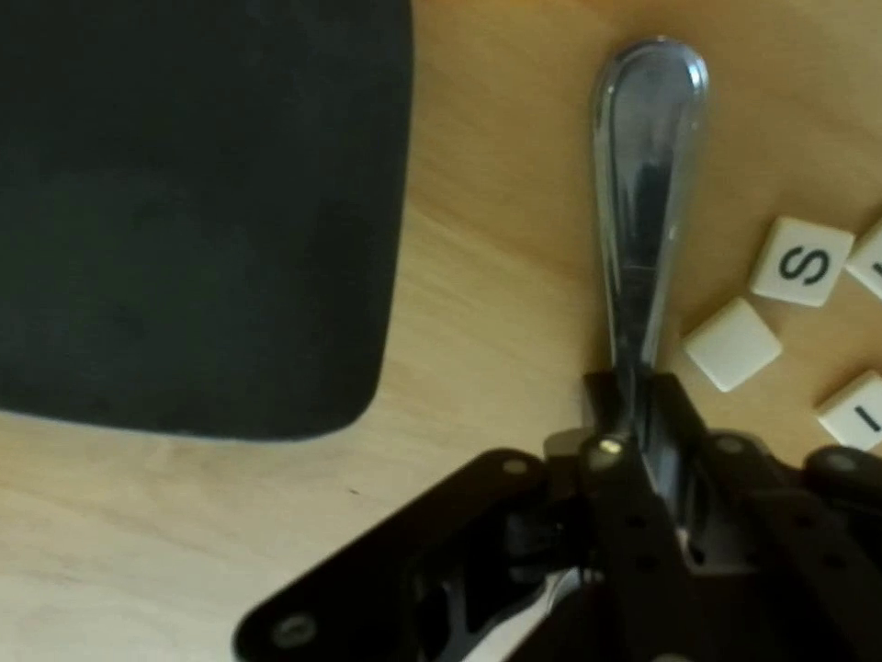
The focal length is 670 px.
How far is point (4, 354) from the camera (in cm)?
11.2
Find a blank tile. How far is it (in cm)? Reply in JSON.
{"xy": [732, 346], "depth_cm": 16.4}
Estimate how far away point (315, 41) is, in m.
0.116
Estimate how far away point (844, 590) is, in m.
0.082
